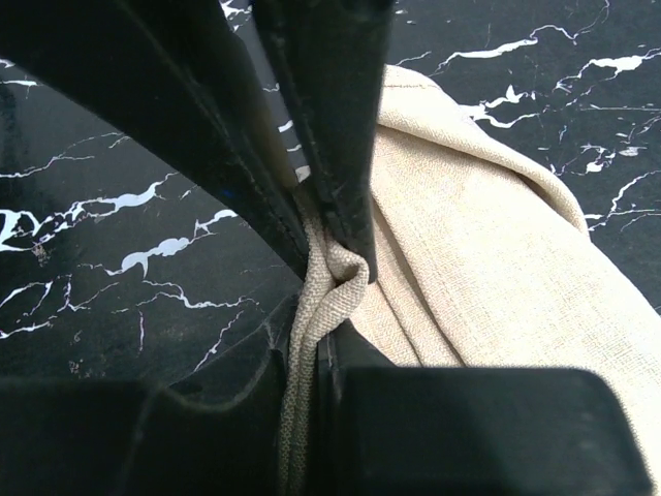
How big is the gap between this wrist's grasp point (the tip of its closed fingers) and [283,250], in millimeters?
50

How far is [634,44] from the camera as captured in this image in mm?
254

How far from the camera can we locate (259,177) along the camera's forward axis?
8.3cm

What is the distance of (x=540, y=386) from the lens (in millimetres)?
33

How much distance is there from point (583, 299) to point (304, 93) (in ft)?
0.467

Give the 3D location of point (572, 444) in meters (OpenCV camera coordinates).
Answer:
(0.017, 0.013, 0.030)

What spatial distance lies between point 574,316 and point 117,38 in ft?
0.539

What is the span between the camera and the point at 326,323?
0.351 feet

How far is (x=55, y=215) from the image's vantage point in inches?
7.85

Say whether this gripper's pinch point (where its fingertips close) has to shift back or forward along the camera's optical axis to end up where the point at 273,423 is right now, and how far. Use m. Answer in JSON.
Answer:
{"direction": "back", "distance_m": 0.059}

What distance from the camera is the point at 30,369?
16.2cm

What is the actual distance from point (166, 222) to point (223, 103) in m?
0.138

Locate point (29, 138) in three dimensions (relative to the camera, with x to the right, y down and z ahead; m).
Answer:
(-0.153, -0.055, 0.226)

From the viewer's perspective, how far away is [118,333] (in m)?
0.169

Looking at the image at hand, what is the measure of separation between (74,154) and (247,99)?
178mm

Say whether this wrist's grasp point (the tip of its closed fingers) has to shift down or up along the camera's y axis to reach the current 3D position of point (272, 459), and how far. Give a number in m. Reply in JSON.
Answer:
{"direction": "down", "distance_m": 0.025}

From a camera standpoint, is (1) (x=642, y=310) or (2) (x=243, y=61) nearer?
(2) (x=243, y=61)

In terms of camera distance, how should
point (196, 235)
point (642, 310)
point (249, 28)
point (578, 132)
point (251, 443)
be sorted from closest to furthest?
point (251, 443) → point (642, 310) → point (196, 235) → point (578, 132) → point (249, 28)

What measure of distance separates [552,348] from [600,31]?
8.24 inches

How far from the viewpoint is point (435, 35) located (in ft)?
0.861

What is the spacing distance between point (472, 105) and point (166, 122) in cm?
19.8

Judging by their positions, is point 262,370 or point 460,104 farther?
point 460,104

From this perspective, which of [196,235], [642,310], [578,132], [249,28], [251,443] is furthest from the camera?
[249,28]

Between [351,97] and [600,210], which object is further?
[600,210]

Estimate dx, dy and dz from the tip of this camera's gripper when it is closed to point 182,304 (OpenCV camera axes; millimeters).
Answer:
(-50, 3, 25)

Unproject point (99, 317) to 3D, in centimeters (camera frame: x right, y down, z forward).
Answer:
(-8.9, 2.7, 17.2)

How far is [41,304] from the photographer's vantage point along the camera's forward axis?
176mm
